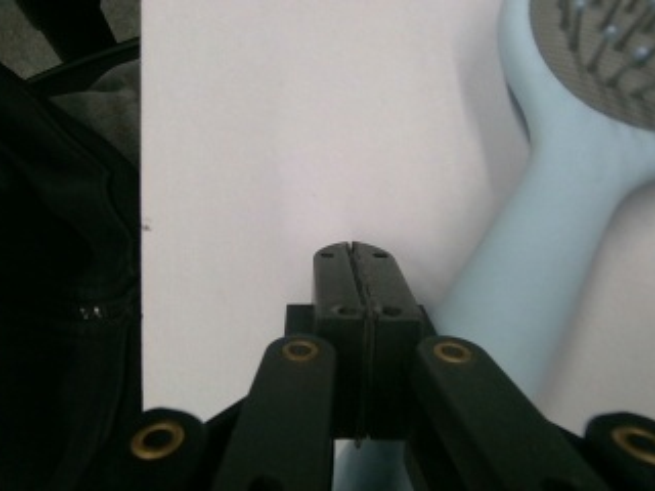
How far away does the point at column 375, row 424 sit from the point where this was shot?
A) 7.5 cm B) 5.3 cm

A

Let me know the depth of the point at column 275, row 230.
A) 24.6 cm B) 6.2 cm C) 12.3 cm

C

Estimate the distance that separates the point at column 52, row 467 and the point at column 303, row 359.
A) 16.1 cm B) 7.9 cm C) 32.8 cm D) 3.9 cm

A

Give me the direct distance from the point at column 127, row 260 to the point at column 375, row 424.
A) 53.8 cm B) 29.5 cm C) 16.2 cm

C

